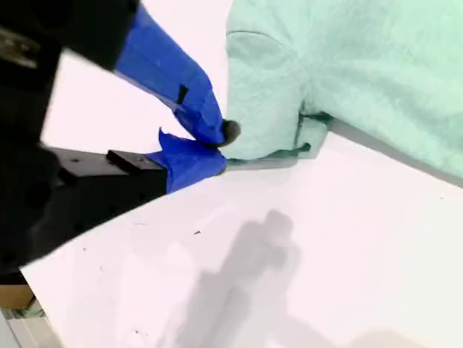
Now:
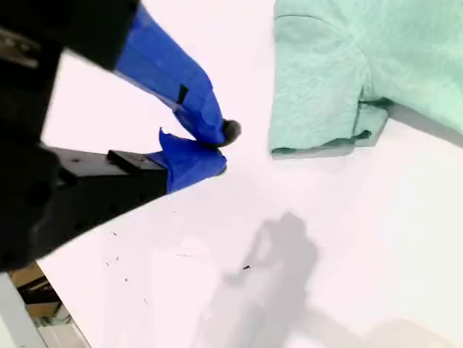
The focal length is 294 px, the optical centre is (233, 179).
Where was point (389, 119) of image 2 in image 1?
[327, 132]
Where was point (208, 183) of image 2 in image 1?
hidden
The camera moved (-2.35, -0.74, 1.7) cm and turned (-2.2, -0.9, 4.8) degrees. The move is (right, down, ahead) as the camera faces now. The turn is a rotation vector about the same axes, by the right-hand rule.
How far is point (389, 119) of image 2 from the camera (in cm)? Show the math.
Match in image 1: (327, 132)
Lens distortion: small
Without the rotation = (327, 132) rotated by (2.2, 0.9, -4.8) degrees = (328, 112)
Parallax in x = 328 − 389 = -61 px
Pixels from centre = 328 − 233 = 95 px
Depth = (focal length × move right − pixels from centre × move ahead) / parallax = (294 × (-2.35) − 95 × 1.7) / (-61) = (-690.9 − 161.5) / (-61) = -852.4 / (-61) = 14.0 cm
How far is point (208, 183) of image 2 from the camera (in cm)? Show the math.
Match in image 1: hidden, so can't triangulate
Estimated depth ≈ 20.8 cm
